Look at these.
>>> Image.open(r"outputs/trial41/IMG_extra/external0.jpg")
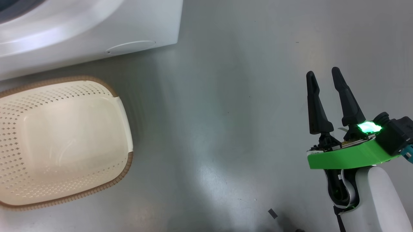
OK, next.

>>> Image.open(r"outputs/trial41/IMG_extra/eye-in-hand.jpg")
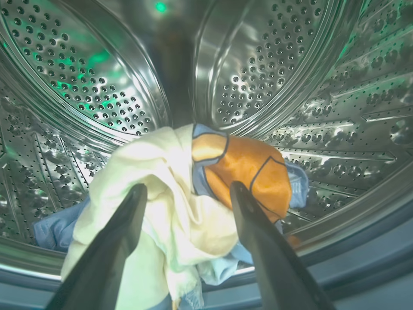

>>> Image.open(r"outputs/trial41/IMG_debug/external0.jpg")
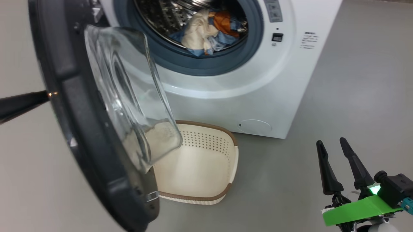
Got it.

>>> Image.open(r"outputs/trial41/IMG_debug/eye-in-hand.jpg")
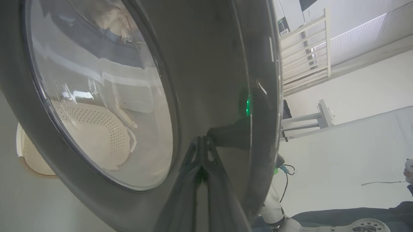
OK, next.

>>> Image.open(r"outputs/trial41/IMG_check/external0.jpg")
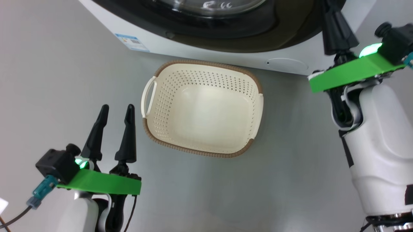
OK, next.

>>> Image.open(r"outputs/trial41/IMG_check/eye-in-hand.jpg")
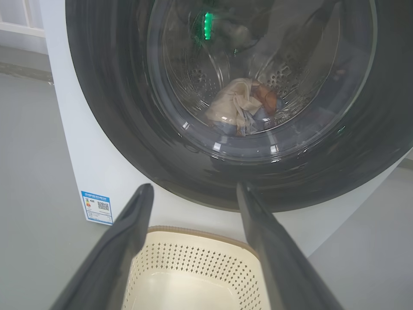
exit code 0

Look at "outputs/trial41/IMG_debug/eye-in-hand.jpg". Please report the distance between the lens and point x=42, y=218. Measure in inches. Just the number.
15.8
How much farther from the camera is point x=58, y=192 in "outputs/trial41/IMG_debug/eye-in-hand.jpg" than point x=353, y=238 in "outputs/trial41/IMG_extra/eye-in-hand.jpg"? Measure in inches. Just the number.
12.8
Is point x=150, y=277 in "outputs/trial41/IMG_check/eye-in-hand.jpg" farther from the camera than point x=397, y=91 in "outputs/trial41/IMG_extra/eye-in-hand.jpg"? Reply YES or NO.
YES
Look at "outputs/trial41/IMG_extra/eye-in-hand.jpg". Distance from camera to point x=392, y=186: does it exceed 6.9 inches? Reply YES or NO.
NO
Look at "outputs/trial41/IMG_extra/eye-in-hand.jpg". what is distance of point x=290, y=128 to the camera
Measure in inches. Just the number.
13.3
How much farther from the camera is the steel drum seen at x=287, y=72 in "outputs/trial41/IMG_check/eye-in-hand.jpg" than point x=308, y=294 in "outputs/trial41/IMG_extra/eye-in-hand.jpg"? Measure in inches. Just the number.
12.4
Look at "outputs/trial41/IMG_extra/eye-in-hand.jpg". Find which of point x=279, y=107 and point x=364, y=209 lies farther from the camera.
point x=279, y=107
